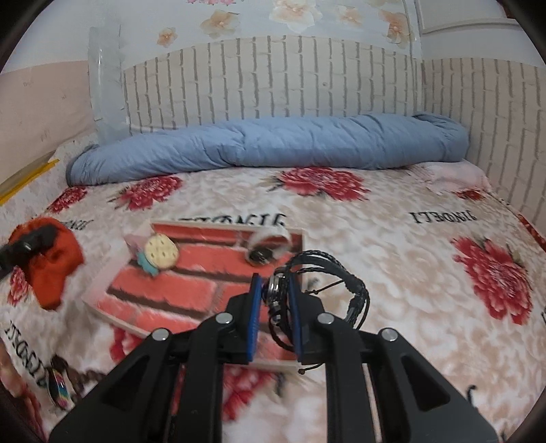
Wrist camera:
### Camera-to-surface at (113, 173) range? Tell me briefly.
About 70 cm.

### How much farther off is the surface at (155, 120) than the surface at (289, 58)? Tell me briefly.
15 cm more distance.

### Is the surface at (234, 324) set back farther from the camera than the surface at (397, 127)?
no

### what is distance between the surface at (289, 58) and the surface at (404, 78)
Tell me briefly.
About 69 cm apart.

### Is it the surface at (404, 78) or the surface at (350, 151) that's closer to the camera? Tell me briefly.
The surface at (350, 151), I think.

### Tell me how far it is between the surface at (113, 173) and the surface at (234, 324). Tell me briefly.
My estimate is 96 cm.

